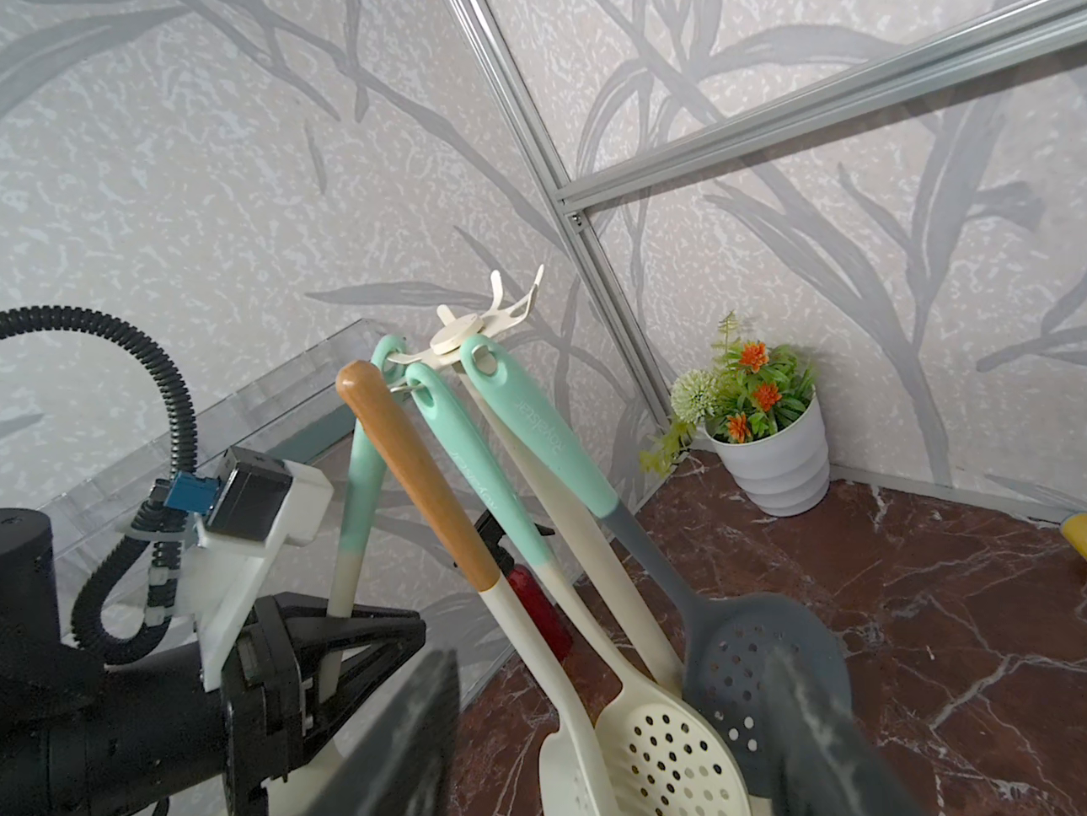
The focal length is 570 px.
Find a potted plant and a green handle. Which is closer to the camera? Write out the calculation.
Potted plant: at (750, 398), depth: about 60.0 cm
Green handle: at (508, 387), depth: about 25.6 cm
Compare the depths: 25.6 < 60.0
Closer: green handle
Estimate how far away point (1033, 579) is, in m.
0.465
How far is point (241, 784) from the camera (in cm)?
23.9
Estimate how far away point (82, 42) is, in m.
0.510
